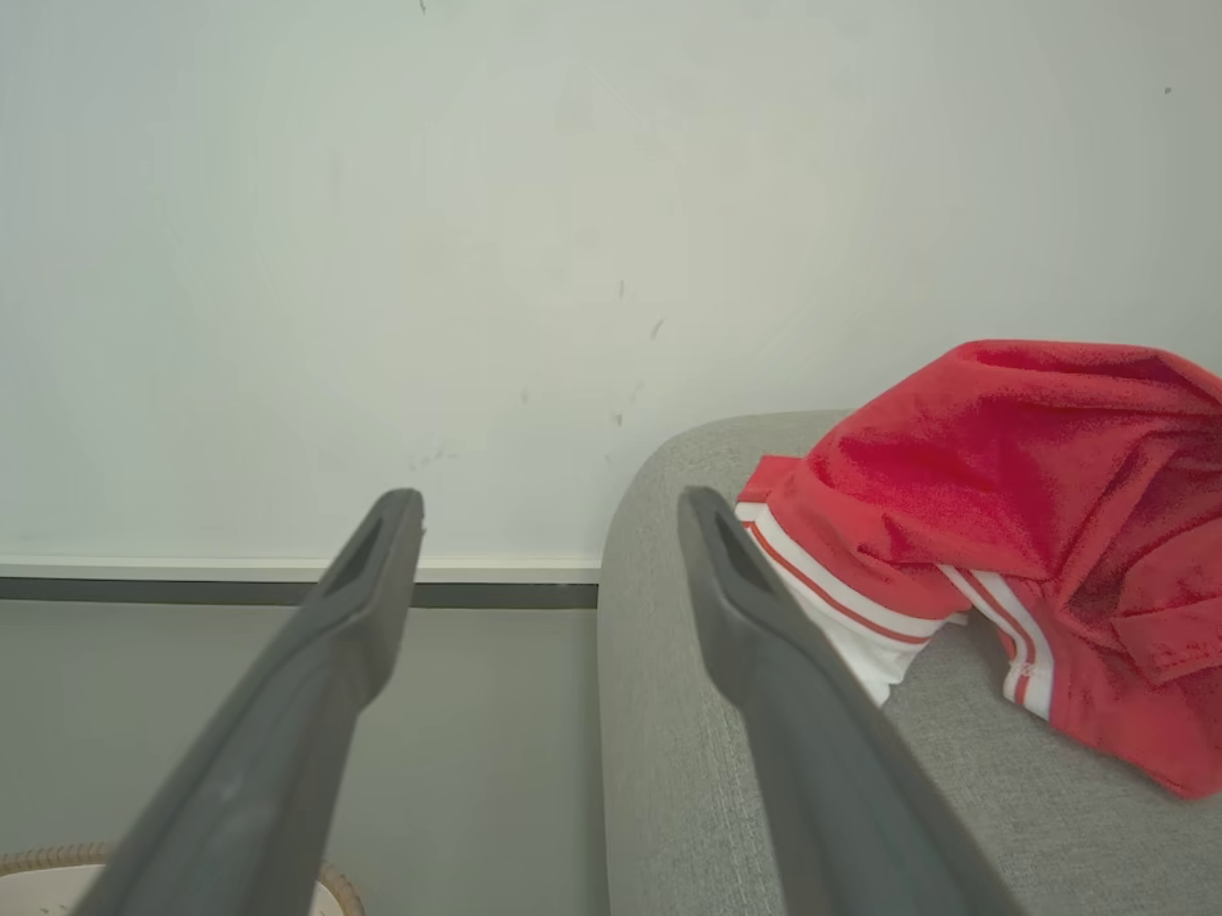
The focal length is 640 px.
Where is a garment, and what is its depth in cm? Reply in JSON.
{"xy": [1045, 494], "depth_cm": 22.7}
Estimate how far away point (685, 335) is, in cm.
56.9
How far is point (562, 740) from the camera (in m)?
0.631
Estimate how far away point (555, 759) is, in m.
0.615
